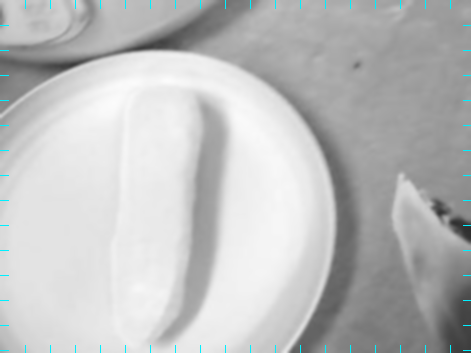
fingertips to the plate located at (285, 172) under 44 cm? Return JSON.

{"answer": true}

